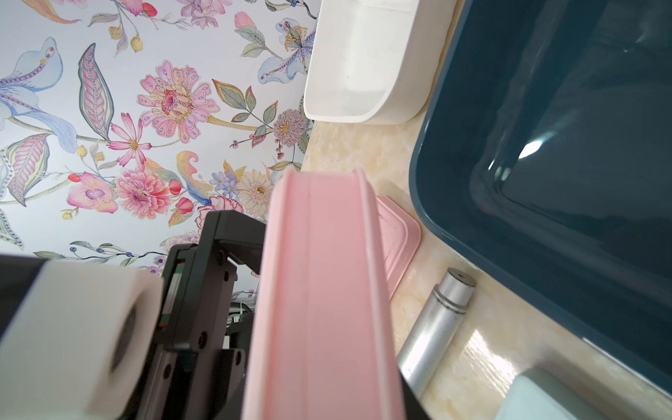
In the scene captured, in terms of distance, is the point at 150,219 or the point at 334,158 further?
the point at 150,219

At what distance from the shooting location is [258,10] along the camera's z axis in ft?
1.578

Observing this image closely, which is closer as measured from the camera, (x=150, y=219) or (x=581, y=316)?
(x=581, y=316)

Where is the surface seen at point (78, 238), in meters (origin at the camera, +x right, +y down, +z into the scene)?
(-0.588, 0.061, 0.531)

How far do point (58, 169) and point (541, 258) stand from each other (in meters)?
0.761

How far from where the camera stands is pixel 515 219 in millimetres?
202

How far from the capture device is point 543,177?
0.190m

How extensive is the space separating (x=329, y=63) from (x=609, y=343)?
0.448 meters

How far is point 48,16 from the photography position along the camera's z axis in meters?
0.367

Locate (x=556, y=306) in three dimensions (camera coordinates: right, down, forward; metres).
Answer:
(0.107, 0.043, 0.126)

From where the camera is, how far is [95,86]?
1.407ft

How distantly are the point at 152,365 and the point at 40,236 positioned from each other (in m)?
0.681

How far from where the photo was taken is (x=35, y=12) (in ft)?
1.178

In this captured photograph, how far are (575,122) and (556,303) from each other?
0.410 ft

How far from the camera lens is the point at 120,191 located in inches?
20.65

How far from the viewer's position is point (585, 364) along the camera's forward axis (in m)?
0.170

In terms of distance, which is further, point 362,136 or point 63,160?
point 63,160

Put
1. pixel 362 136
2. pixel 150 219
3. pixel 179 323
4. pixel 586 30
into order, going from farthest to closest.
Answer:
1. pixel 150 219
2. pixel 362 136
3. pixel 586 30
4. pixel 179 323

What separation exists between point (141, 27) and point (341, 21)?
370 millimetres

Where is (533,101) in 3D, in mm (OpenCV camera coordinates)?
(154, -80, 195)

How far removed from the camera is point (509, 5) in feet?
0.570

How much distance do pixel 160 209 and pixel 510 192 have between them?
2.246 ft

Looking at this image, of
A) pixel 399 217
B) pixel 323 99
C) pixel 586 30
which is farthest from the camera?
pixel 323 99
